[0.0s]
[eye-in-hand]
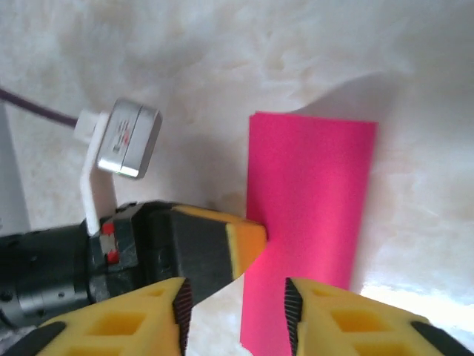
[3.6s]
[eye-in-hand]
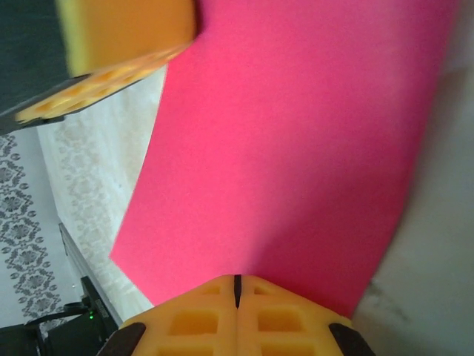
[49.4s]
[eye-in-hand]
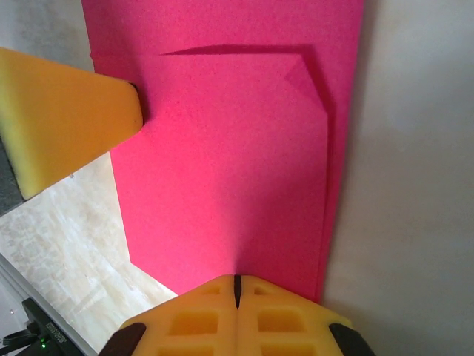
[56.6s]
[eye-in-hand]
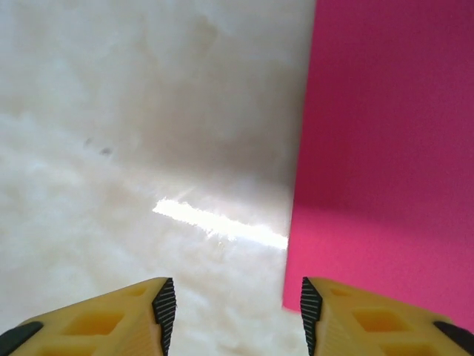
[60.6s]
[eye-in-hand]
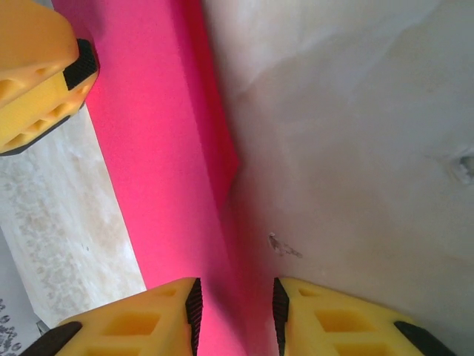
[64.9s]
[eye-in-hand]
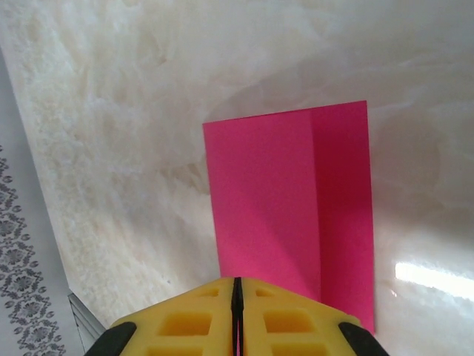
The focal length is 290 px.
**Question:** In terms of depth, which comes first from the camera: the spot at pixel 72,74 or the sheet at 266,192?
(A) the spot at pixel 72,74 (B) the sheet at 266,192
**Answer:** (B) the sheet at 266,192

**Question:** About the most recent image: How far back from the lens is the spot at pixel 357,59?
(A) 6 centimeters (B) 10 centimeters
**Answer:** (B) 10 centimeters

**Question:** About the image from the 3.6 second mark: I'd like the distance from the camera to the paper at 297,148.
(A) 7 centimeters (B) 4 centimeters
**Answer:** (A) 7 centimeters

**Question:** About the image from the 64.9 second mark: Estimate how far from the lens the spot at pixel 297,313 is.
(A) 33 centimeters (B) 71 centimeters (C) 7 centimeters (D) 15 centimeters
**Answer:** (C) 7 centimeters

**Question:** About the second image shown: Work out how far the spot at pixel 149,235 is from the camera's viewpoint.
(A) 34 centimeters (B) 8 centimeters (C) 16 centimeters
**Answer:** (C) 16 centimeters

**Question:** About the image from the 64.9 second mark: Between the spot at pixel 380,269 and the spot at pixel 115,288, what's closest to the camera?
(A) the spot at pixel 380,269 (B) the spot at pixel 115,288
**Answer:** (A) the spot at pixel 380,269

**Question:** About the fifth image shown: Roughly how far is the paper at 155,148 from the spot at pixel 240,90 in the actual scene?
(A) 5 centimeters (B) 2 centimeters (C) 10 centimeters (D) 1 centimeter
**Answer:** (A) 5 centimeters

